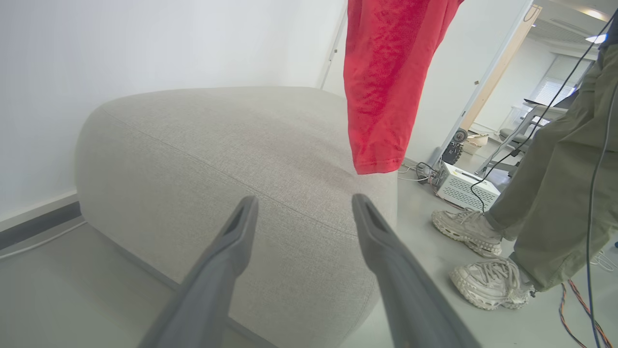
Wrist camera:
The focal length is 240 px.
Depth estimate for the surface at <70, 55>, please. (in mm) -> I'd say 405 millimetres.
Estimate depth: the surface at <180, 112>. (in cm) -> The camera is 38.3 centimetres from the surface at <180, 112>.
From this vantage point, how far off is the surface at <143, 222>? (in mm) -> Close to 359 millimetres.
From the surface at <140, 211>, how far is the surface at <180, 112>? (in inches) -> Just about 6.7 inches.
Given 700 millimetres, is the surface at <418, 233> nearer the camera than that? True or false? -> false
